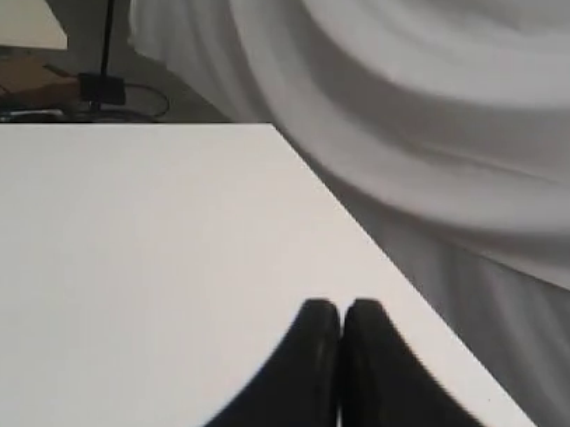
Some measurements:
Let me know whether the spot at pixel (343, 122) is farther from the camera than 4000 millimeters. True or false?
False.

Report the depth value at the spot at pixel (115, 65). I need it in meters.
3.071 meters.

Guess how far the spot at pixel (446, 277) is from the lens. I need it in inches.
57.8 inches.

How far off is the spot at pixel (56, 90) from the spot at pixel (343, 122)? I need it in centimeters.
137.4 centimeters.

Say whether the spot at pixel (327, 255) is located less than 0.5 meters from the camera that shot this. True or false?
False.

